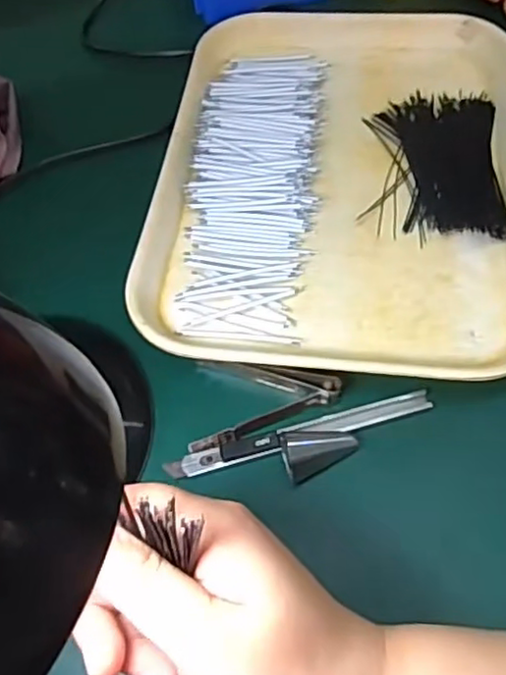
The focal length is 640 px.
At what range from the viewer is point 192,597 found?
0.197 m

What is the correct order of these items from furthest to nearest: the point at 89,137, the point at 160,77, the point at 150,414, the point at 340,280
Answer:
the point at 160,77 → the point at 89,137 → the point at 340,280 → the point at 150,414

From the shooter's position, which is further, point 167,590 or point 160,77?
point 160,77

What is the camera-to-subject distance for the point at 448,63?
456 mm

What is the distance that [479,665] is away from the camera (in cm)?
20.8

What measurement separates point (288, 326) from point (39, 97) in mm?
274

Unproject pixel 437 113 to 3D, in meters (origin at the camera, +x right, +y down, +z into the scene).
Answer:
(0.127, -0.154, 0.431)

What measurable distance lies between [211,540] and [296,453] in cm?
10.2

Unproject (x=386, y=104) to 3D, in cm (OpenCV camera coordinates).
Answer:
(9.4, -16.3, 44.0)

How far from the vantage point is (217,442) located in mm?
320

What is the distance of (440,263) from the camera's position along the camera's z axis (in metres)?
0.371

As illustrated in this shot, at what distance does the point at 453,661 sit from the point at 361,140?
0.321 m

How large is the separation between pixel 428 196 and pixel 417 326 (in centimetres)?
9.7

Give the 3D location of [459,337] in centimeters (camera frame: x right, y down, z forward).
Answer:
(11.1, 0.0, 34.4)

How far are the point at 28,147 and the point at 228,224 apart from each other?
0.168 metres

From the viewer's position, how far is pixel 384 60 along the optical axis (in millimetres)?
466

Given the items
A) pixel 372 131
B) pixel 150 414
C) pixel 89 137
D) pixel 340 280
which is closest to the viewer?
pixel 150 414

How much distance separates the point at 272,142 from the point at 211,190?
0.169 ft

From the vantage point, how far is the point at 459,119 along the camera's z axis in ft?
1.399

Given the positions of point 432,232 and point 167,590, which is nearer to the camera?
point 167,590

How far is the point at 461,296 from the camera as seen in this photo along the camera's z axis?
358 mm

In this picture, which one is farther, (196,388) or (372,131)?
(372,131)

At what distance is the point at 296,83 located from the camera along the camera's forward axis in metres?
0.443
